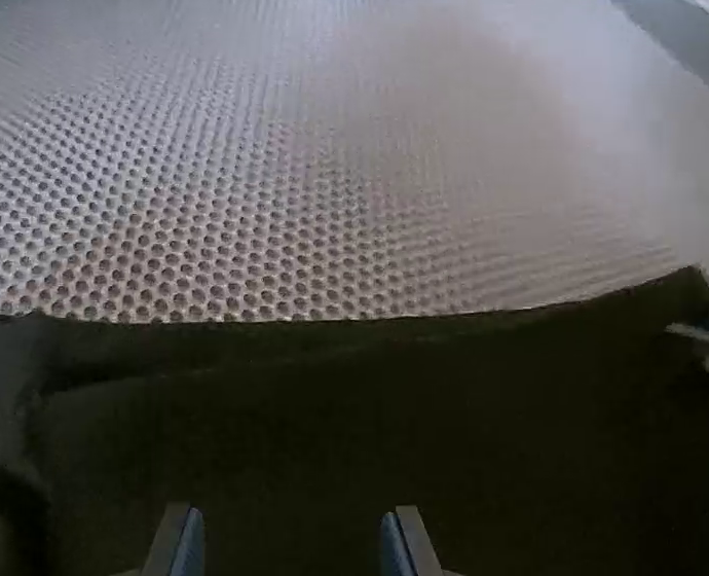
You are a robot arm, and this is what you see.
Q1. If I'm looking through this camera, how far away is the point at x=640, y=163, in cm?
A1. Its depth is about 33.8 cm.

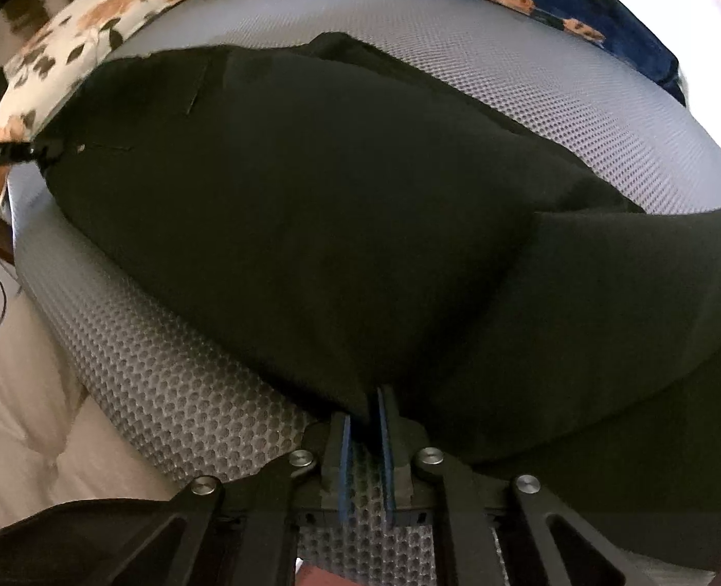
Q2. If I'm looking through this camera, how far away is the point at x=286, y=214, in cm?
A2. Its depth is about 13.8 cm.

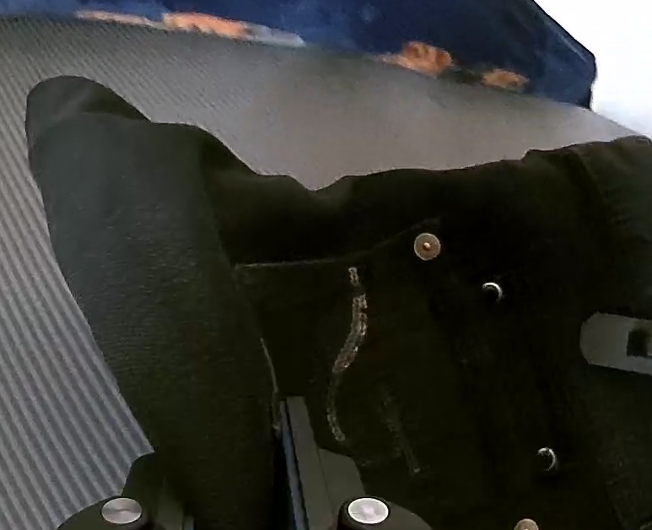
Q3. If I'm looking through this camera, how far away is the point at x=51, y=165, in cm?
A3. Its depth is about 12.0 cm.

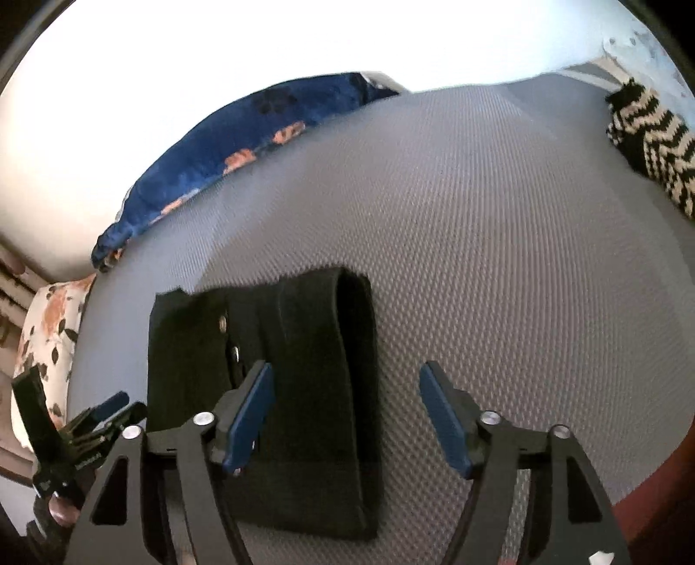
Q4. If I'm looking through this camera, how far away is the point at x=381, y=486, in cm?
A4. Its depth is about 13.5 cm.

